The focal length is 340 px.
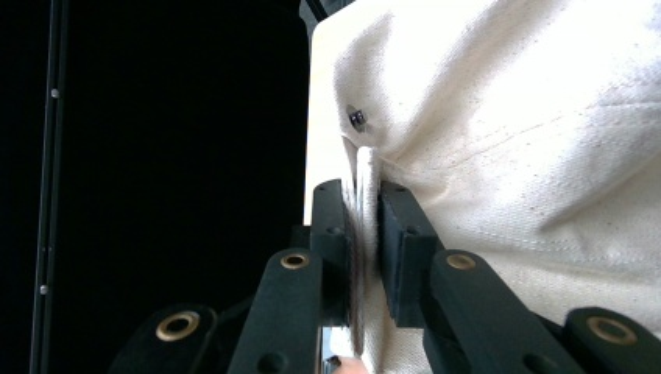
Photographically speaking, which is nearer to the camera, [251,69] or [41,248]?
[41,248]

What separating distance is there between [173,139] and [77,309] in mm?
539

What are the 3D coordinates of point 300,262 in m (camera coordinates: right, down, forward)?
(-0.007, 0.017, 0.076)

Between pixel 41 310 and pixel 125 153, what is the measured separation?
0.460m

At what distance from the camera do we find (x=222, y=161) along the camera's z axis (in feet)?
3.708

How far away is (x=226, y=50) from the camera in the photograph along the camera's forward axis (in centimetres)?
114.0

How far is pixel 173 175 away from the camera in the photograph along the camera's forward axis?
3.435 ft

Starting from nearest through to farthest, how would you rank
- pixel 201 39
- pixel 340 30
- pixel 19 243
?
pixel 340 30, pixel 19 243, pixel 201 39

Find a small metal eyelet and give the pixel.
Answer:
[356, 117]

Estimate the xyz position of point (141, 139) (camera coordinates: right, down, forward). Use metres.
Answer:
(-0.557, -0.139, 0.995)

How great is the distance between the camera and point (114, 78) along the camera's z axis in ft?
3.133

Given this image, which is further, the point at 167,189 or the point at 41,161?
the point at 167,189

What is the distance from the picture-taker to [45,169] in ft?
2.859

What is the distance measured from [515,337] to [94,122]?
1126 mm

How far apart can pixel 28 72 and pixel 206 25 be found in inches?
19.58

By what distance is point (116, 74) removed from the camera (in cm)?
95.6

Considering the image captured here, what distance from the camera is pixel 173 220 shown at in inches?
41.35

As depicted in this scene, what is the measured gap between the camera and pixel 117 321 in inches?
38.18
